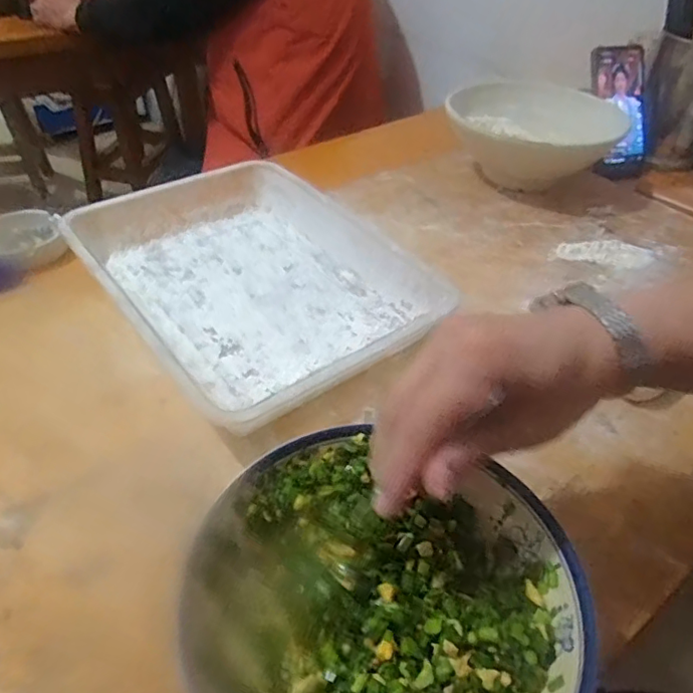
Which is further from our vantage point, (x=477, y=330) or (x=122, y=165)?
(x=122, y=165)

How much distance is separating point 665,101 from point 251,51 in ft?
2.493

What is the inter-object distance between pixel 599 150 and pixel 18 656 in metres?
0.700

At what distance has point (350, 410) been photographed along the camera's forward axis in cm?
44.2

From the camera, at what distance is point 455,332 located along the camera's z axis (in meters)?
0.251

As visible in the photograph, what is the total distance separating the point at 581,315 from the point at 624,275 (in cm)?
37.3

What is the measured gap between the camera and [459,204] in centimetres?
69.8

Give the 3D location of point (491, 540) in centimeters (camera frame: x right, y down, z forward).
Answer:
(8.0, 10.8, 31.7)

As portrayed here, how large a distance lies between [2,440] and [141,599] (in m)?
0.176

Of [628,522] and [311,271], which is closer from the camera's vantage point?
[628,522]

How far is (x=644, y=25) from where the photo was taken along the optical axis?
1.197 metres

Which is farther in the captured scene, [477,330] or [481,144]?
[481,144]

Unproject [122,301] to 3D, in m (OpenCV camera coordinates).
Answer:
(-0.178, -0.035, 0.454)

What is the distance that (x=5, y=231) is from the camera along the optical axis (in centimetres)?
62.0

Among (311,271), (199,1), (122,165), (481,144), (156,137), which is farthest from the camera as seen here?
(156,137)

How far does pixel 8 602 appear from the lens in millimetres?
332

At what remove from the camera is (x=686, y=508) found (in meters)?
0.387

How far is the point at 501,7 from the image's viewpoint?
154.2 cm

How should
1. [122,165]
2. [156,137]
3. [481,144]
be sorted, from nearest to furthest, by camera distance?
[481,144], [122,165], [156,137]

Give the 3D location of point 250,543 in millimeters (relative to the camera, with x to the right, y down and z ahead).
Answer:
(-51, 105, 305)

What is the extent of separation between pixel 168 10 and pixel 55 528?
1205mm

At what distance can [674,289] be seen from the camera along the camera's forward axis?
0.584 meters

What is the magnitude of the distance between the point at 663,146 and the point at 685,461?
629 mm
